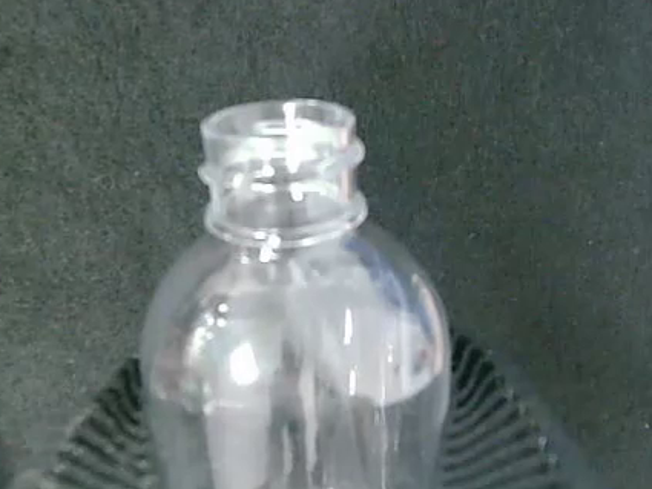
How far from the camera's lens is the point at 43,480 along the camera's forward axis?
0.292 feet

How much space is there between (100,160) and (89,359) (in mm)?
48

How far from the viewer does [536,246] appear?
0.584 feet

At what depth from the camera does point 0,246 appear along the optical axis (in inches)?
6.56

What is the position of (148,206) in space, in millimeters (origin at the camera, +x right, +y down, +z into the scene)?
(-43, -9, 169)

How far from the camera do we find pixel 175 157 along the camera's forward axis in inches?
6.64

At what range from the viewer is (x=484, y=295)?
0.18 meters

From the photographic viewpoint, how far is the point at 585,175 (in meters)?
0.18

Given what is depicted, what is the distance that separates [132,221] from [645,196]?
0.13 m

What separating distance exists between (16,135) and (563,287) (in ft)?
0.46

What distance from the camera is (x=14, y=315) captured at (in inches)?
6.62

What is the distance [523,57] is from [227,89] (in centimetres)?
7.4

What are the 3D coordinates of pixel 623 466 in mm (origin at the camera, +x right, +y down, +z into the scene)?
(79, 59, 185)

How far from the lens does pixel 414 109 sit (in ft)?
0.56

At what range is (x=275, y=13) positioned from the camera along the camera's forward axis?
0.549 ft

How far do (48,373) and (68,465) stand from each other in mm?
85

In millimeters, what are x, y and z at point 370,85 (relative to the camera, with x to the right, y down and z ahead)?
(11, -39, 171)

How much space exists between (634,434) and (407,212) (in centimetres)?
8.5
